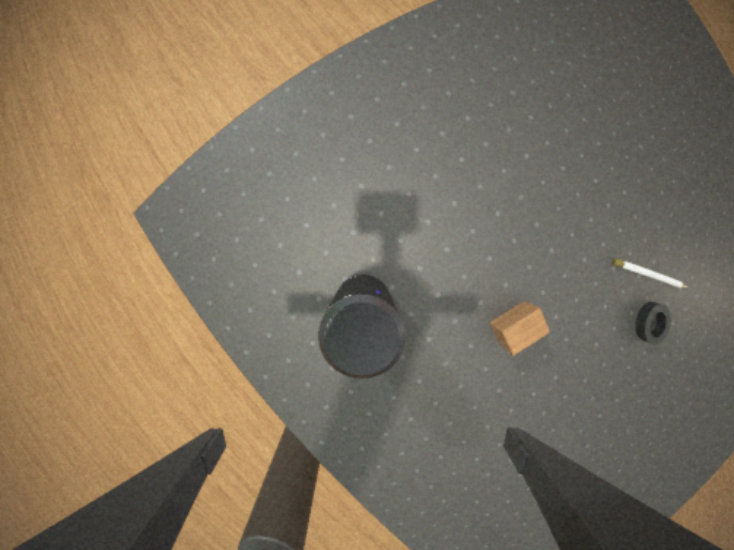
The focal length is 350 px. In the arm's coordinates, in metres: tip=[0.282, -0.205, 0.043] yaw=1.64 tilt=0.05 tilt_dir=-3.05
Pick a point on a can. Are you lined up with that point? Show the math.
Can: at (362, 328)
Where the gripper would land: (364, 346)
Offset right in the picture ≈ -0.001 m
Offset up in the picture ≈ 0.011 m
Picture right, in the arm's axes = (cos(yaw), sin(yaw)) = (cos(1.64), sin(1.64)) = (-0.069, 0.998)
Picture up, in the arm's axes = (-sin(yaw), cos(yaw)) = (-0.998, -0.069)
Move = offset right * picture right + offset up * picture up = -0.001 * (-0.069, 0.998) + 0.011 * (-0.998, -0.069) = (-0.011, -0.002) m
Goal = tip + move = (0.282, -0.205) + (-0.011, -0.002) = (0.271, -0.207) m
Length of the move = sqrt((-0.011)^2 + (-0.002)^2) = 0.011 m
Lined up (within 0.02 m)? 0.011 < 0.02, so yes
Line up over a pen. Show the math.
Pen: at (647, 272)
Where the gripper would land: (364, 346)
Offset right in the picture ≈ 0.334 m
Offset up in the picture ≈ 0.044 m
Picture right, in the arm's axes = (cos(yaw), sin(yaw)) = (cos(1.64), sin(1.64)) = (-0.069, 0.998)
Picture up, in the arm's axes = (-sin(yaw), cos(yaw)) = (-0.998, -0.069)
Move = offset right * picture right + offset up * picture up = 0.334 * (-0.069, 0.998) + 0.044 * (-0.998, -0.069) = (-0.067, 0.330) m
Goal = tip + move = (0.282, -0.205) + (-0.067, 0.330) = (0.215, 0.125) m
Length of the move = sqrt((-0.067)^2 + 0.330^2) = 0.337 m
Lined up before moving (within 0.02 m)? 0.337 >= 0.02, so no
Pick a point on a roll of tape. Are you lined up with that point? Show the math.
Roll of tape: at (660, 324)
Where the gripper would land: (364, 346)
Offset right in the picture ≈ 0.371 m
Offset up in the picture ≈ -0.021 m, ignoring height (the point only appears above the landing spot because of the viewpoint)
Picture right, in the arm's axes = (cos(yaw), sin(yaw)) = (cos(1.64), sin(1.64)) = (-0.069, 0.998)
Picture up, in the arm's axes = (-sin(yaw), cos(yaw)) = (-0.998, -0.069)
Move = offset right * picture right + offset up * picture up = 0.371 * (-0.069, 0.998) + (-0.021) * (-0.998, -0.069) = (-0.005, 0.372) m
Goal = tip + move = (0.282, -0.205) + (-0.005, 0.372) = (0.277, 0.167) m
Length of the move = sqrt((-0.005)^2 + 0.372^2) = 0.372 m
Lined up (within 0.02 m)? 0.372 >= 0.02, so no
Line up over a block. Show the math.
Block: at (520, 327)
Where the gripper would land: (364, 346)
Offset right in the picture ≈ 0.143 m
Offset up in the picture ≈ -0.012 m, ignoring height (the point only appears above the landing spot because of the viewpoint)
Picture right, in the arm's axes = (cos(yaw), sin(yaw)) = (cos(1.64), sin(1.64)) = (-0.069, 0.998)
Picture up, in the arm's axes = (-sin(yaw), cos(yaw)) = (-0.998, -0.069)
Move = offset right * picture right + offset up * picture up = 0.143 * (-0.069, 0.998) + (-0.012) * (-0.998, -0.069) = (0.002, 0.144) m
Goal = tip + move = (0.282, -0.205) + (0.002, 0.144) = (0.284, -0.061) m
Length of the move = sqrt(0.002^2 + 0.144^2) = 0.144 m
Lined up before moving (within 0.02 m)? 0.144 >= 0.02, so no
